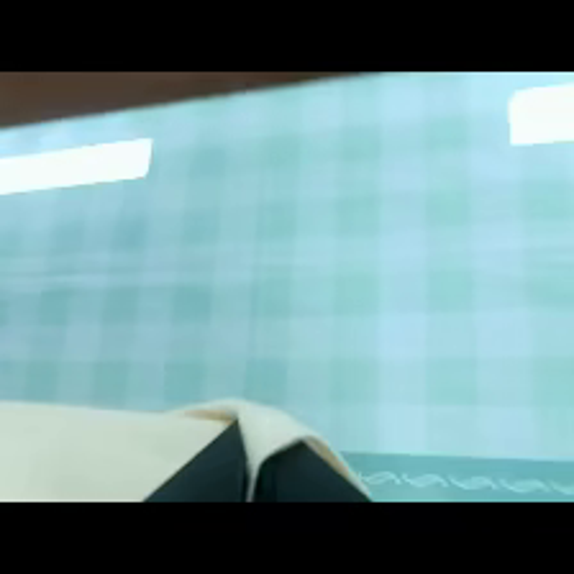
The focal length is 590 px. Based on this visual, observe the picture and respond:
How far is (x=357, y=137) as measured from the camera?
583mm

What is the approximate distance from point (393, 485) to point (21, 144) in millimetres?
576

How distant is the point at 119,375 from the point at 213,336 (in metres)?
0.104

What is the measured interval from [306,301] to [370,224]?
95 mm

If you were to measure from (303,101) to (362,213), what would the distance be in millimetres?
149

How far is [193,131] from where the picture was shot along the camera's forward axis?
0.644 metres

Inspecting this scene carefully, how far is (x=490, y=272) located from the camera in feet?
1.661

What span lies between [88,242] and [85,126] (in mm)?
152

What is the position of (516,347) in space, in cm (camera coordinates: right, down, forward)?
(21.8, 2.3, 48.0)

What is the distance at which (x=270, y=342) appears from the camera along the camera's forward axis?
1.791 feet

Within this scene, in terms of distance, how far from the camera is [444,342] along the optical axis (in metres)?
0.499

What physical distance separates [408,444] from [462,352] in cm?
9.0

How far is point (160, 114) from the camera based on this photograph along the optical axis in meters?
0.664

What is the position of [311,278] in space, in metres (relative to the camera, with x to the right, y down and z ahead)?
(0.059, -0.039, 0.554)

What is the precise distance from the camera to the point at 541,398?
0.462 meters

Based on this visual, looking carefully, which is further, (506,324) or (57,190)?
(57,190)

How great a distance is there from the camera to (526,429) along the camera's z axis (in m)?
0.458

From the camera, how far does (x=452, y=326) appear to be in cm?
50.1

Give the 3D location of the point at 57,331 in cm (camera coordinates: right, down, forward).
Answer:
(-20.1, 1.4, 61.7)
